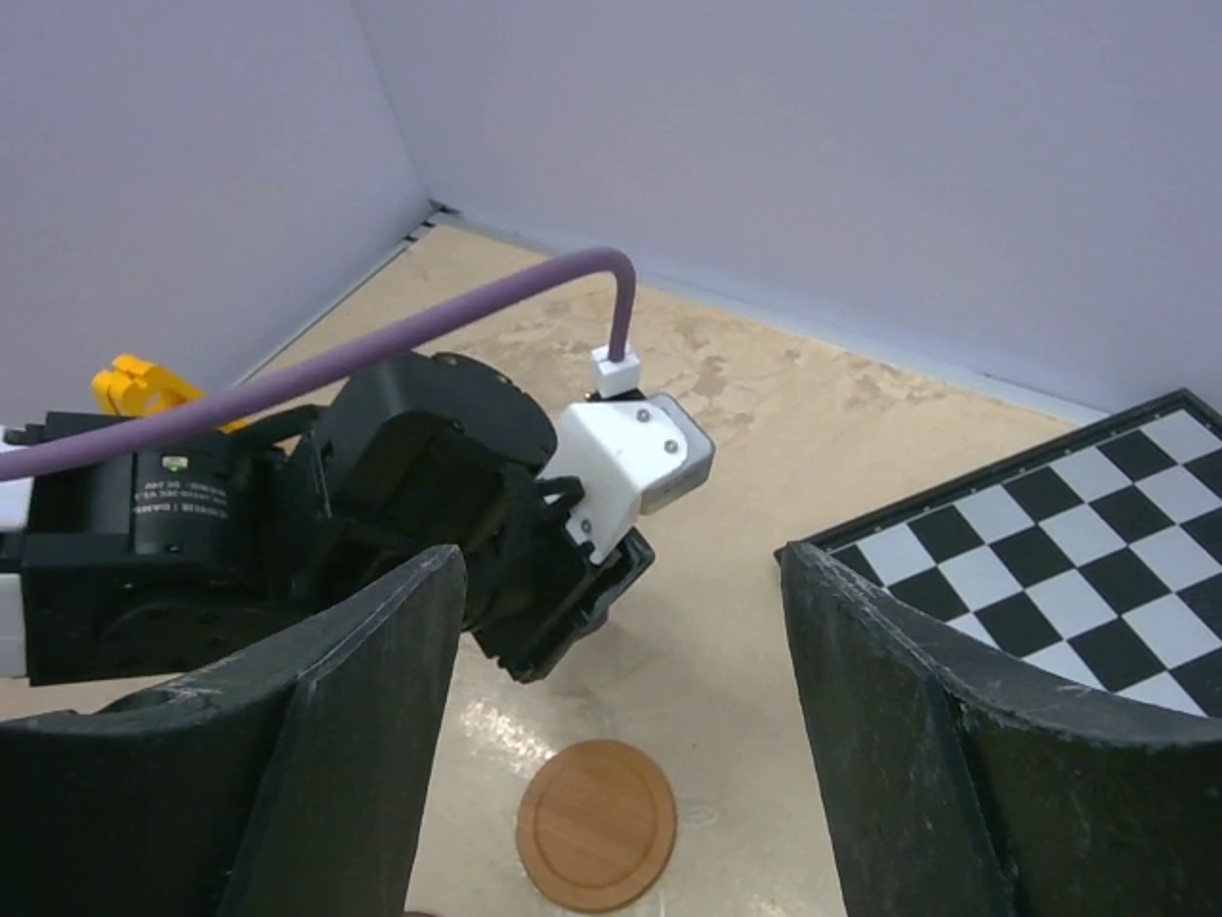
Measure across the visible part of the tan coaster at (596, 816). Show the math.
Real span ≈ 9.0 cm
Edges: (518, 826), (676, 826)
Span in the image = 676 - 518 = 158 px
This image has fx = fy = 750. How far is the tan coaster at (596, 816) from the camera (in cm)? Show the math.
Depth = focal length * real span / span in the image = 750 * 9.0 / 158 = 42.7 cm
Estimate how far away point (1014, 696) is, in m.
0.07
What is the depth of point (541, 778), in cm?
43.7
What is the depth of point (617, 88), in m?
0.61
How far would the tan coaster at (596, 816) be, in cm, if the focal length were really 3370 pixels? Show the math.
Depth = focal length * real span / span in the image = 3370 * 9.0 / 158 = 192.0 cm
